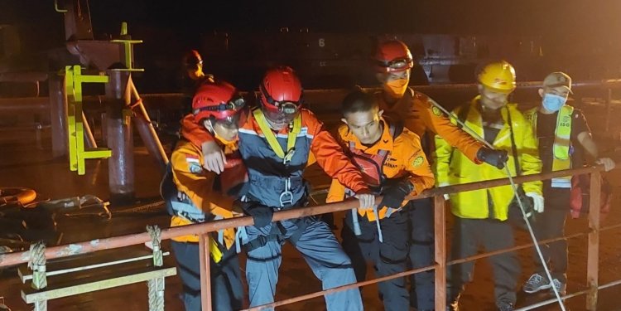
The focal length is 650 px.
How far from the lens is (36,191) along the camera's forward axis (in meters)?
8.76

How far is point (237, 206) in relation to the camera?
11.0 ft

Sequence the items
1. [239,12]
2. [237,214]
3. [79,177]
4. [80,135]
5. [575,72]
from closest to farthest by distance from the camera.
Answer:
[237,214]
[80,135]
[79,177]
[575,72]
[239,12]

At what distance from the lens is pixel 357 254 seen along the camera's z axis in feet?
13.6

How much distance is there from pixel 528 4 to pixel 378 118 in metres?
24.7

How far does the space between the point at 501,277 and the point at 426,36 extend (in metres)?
15.3

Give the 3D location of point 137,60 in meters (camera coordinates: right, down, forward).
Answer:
(-4.04, -2.20, 15.23)

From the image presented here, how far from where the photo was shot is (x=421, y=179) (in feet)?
12.3

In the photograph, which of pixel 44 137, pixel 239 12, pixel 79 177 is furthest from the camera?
pixel 239 12

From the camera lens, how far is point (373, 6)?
2678 cm

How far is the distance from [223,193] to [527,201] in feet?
6.83

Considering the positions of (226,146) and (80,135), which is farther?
(80,135)

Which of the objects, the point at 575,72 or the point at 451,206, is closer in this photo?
the point at 451,206

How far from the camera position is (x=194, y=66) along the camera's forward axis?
6.41m

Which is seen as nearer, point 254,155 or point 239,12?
point 254,155

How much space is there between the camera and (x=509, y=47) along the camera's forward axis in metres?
19.7

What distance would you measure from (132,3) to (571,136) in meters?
22.6

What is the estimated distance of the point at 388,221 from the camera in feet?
13.1

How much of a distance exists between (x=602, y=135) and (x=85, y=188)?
9495mm

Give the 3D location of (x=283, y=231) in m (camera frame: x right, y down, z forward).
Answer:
(-0.15, 0.42, 3.60)

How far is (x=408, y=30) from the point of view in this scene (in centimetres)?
2683

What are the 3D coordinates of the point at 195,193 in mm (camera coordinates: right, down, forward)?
(-580, 193, 3307)

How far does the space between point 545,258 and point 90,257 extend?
340 centimetres
